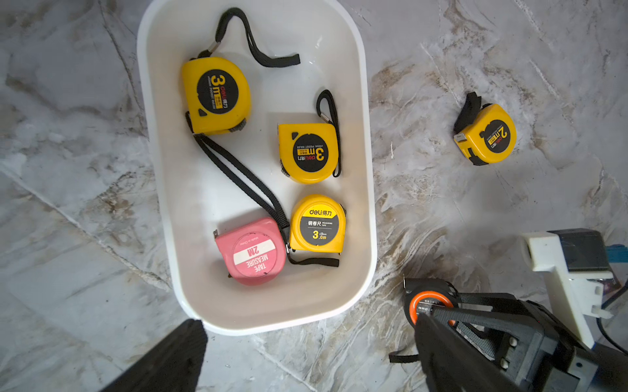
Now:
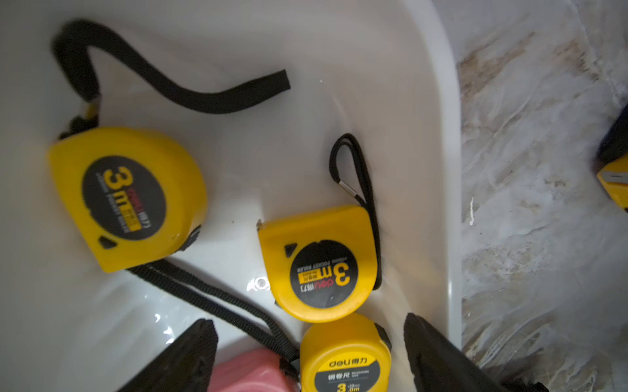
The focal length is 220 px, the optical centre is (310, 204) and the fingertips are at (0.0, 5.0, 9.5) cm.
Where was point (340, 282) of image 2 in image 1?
[319, 158]
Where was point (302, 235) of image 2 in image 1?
[301, 129]
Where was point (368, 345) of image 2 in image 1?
[332, 203]
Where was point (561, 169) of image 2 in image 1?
[436, 134]
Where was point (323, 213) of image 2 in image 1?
[312, 125]
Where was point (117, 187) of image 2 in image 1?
[216, 84]
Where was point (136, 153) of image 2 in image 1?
[230, 71]
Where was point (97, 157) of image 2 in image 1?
[211, 69]
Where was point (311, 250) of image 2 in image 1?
[305, 138]
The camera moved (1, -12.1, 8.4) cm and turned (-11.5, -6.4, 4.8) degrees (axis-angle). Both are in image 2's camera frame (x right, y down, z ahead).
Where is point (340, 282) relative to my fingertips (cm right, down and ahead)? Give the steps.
Same point in image 1: (319, 158)
Lens distortion: small
Without the rotation = (319, 158) rotated by (11.5, 6.4, -4.8) degrees = (339, 107)
Parallax in y = 107 - 282 = -175 px
Pixels from centre = 107 - 204 = -97 px
Depth = (focal length * move down - pixels from centre * move ahead) / parallax = (220 * (-12.1) - (-97) * 8.4) / (-175) = (-2662 - (-814.8)) / (-175) = -1847.2 / (-175) = 10.6 cm
Right of the camera ~ 1.4 cm
Down from the camera ~ 3.5 cm
Offset = (right, down, depth) - fingertips = (1.4, 3.5, 10.6) - (0.0, 5.0, 9.5) = (1.4, -1.5, 1.1) cm
Would the fingertips close on that exact spot? no
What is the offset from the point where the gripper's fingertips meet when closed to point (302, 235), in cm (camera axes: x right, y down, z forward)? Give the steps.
Same point in image 1: (301, 129)
Lens distortion: small
Without the rotation = (301, 129) rotated by (11.5, 6.4, -4.8) degrees = (317, 75)
Parallax in y = 75 - 235 = -160 px
Pixels from centre = 75 - 204 = -129 px
Depth = (focal length * move down - pixels from centre * move ahead) / parallax = (220 * (-12.1) - (-129) * 8.4) / (-160) = (-2662 - (-1083.6)) / (-160) = -1578.4 / (-160) = 9.9 cm
Right of the camera = (x - centre x) * depth / focal length = (302 - 310) * 9.9 / 220 = -0.4 cm
Down from the camera = (y - centre y) * depth / focal length = (235 - 204) * 9.9 / 220 = 1.4 cm
Offset = (right, down, depth) - fingertips = (-0.4, 1.4, 9.9) - (0.0, 5.0, 9.5) = (-0.4, -3.6, 0.4) cm
Would the fingertips close on that exact spot? no
